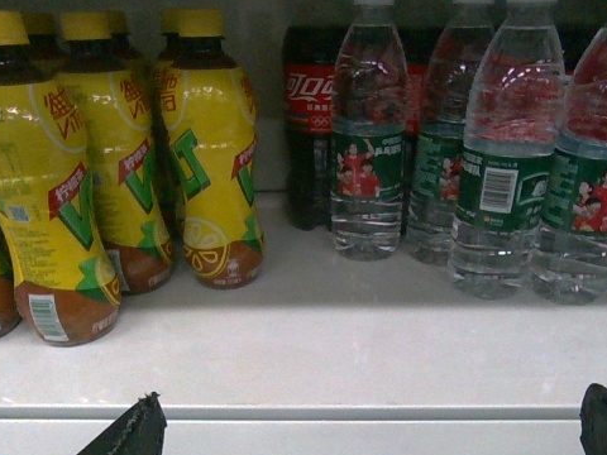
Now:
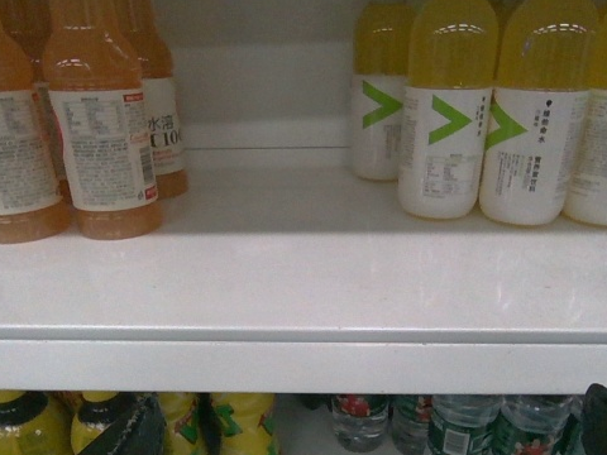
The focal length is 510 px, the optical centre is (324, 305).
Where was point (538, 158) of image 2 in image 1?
out of view
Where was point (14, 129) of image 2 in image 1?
out of view
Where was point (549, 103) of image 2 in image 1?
out of view
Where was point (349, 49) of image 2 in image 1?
out of view
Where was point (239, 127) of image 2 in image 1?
out of view
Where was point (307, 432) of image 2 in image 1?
[299, 246]
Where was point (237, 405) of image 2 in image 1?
[202, 132]
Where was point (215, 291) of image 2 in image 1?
out of view
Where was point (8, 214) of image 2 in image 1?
out of view
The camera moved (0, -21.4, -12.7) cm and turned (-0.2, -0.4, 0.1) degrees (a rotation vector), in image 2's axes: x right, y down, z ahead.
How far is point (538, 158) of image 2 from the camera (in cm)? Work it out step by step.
Same point in image 1: out of view, so can't triangulate
Estimated depth: about 36.3 cm
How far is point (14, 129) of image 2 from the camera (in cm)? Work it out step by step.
Same point in image 1: out of view, so can't triangulate
Estimated depth: about 34.2 cm
